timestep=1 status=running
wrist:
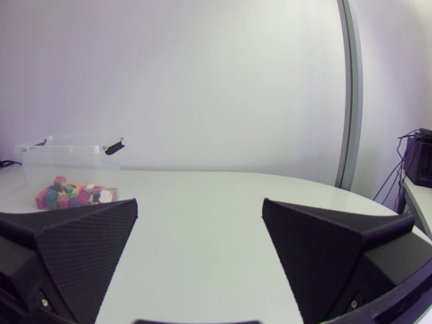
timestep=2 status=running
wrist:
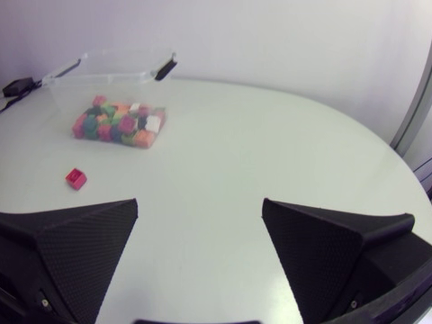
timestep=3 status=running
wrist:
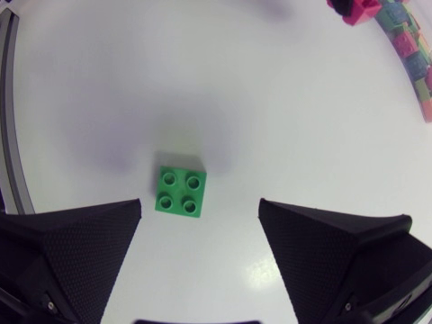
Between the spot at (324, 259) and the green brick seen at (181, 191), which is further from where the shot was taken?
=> the green brick seen at (181, 191)
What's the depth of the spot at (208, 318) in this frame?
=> about 5.9 inches
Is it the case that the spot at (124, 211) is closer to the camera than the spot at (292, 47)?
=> yep
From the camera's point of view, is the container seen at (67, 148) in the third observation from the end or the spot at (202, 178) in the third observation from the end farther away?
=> the spot at (202, 178) in the third observation from the end
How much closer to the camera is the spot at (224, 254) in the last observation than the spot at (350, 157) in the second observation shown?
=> 11.7 inches
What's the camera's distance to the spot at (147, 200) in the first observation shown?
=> about 21.0 inches
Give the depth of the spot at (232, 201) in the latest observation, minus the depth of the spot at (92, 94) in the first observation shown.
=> -21.1 inches
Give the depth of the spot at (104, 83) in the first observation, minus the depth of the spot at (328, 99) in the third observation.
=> 20.6 inches
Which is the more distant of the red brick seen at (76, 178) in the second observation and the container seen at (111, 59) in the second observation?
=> the container
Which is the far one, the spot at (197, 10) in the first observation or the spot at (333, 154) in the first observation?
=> the spot at (333, 154) in the first observation
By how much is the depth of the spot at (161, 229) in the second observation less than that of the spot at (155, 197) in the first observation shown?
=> 10.1 inches
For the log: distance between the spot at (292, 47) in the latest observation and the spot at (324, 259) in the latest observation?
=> about 7.1 inches
